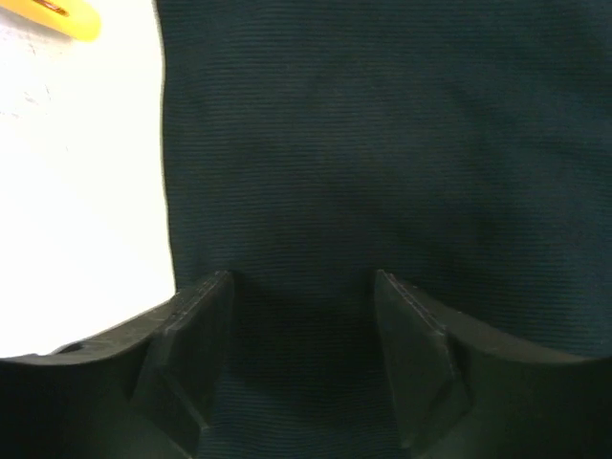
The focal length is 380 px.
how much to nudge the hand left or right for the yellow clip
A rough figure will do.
Maybe 0.09 meters left.
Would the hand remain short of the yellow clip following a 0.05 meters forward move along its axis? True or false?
True.
